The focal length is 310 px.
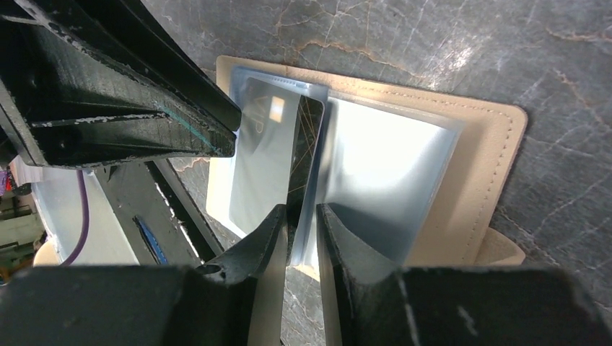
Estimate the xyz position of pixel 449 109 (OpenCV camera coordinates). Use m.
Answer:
(0.050, -0.022, 0.108)

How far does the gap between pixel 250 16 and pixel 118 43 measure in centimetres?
7.1

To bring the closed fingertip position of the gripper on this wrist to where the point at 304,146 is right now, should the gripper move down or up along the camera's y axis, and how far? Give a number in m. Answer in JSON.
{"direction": "up", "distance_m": 0.030}

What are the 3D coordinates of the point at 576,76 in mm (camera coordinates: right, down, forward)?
(76, -27, 86)

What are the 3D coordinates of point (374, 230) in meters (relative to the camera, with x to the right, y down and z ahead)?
(0.030, 0.024, 0.132)

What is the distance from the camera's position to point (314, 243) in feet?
0.52

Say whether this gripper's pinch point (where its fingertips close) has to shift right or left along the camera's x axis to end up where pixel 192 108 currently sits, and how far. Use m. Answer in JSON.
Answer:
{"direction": "left", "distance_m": 0.048}

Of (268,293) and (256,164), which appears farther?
(256,164)

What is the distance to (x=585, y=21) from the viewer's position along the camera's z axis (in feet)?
0.27

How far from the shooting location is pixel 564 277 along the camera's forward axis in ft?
0.11

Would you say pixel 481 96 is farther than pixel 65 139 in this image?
No

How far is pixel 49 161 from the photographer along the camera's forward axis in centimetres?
13.2

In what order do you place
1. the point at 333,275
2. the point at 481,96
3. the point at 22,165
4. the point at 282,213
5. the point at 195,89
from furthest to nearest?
the point at 22,165 → the point at 195,89 → the point at 282,213 → the point at 481,96 → the point at 333,275

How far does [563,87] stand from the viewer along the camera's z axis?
0.09m

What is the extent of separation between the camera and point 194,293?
0.117ft

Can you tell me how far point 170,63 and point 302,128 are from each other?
0.07m

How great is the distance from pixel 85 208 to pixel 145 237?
135 mm

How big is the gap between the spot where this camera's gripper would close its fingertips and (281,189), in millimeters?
16

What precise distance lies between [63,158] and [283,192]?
100mm

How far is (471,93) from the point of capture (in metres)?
0.10

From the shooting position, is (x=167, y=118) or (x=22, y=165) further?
(x=22, y=165)

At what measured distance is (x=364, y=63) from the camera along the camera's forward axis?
0.416 ft

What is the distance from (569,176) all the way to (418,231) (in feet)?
0.17

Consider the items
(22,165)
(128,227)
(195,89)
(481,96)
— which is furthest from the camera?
(22,165)

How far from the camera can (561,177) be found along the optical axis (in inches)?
3.62

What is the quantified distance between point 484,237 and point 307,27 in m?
0.11

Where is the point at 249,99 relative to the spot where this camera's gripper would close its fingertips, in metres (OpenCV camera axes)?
(-0.028, -0.057, 0.017)
